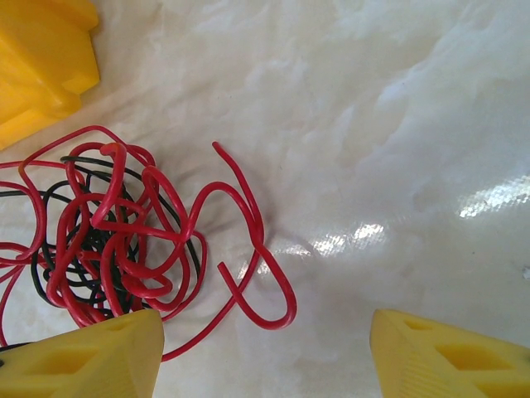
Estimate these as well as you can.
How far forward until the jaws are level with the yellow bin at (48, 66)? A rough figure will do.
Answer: That'd be 7 centimetres.
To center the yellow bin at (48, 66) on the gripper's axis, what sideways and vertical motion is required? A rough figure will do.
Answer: The gripper should go 9 centimetres left and 7 centimetres up.
